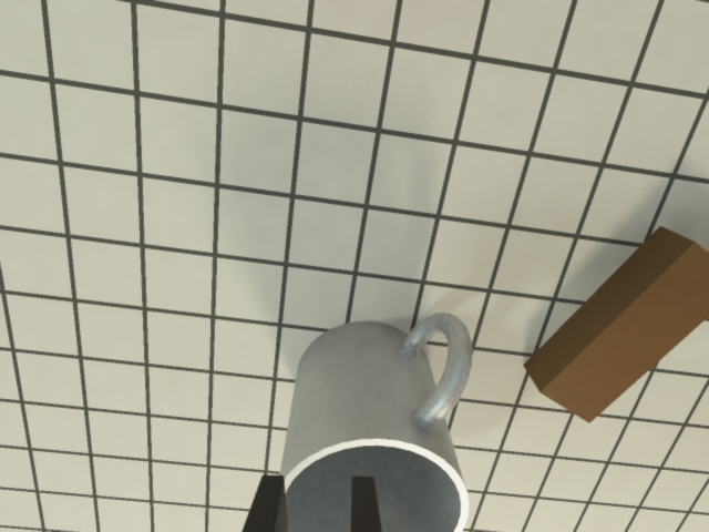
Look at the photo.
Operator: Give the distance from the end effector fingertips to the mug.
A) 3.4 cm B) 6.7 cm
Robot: B
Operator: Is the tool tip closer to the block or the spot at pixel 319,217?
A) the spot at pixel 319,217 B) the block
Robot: A
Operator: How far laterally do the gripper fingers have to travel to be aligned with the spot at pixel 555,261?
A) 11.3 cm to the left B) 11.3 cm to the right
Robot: B
